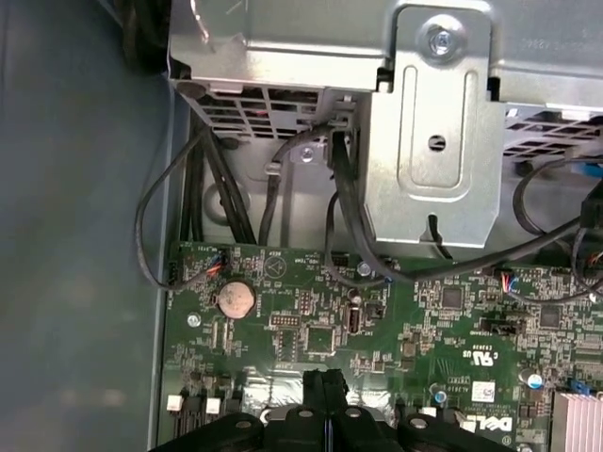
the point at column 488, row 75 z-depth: 13.4 centimeters
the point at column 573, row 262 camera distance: 20.7 centimeters
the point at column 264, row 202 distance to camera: 23.0 centimeters
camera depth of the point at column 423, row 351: 21.4 centimeters
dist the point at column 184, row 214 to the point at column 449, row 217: 15.3 centimeters
